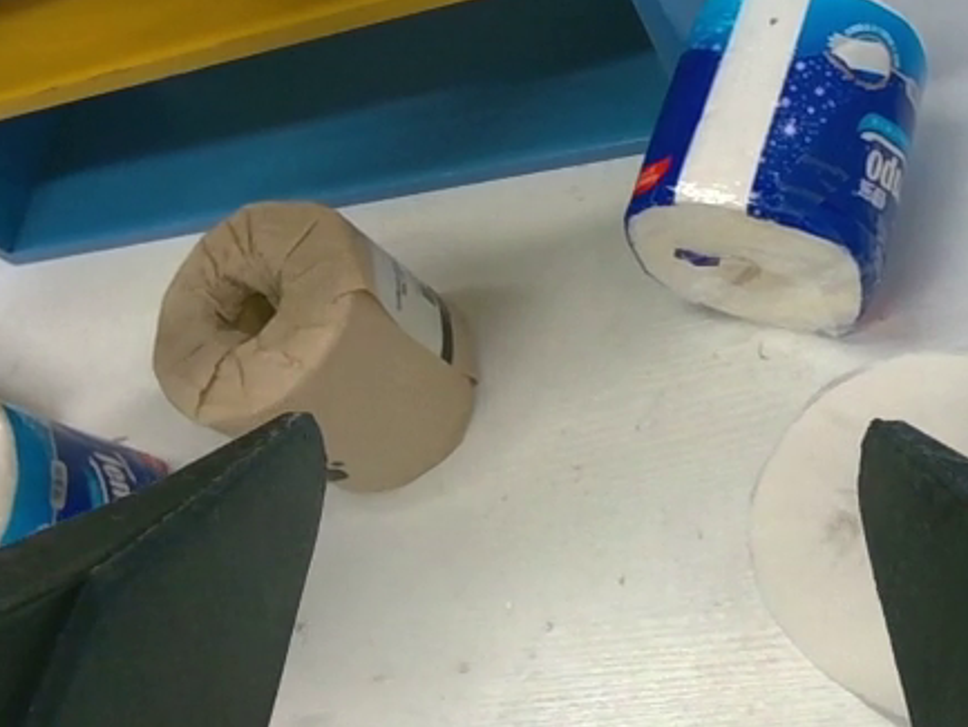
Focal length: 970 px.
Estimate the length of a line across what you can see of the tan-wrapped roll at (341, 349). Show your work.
Actual size ≈ 14.5 cm
Endpoints: (177, 277), (470, 407)
Size in pixels = √((470 - 177)² + (407 - 277)²) = 321 px
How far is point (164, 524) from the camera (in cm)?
9.6
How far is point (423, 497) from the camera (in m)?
0.473
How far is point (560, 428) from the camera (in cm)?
46.1
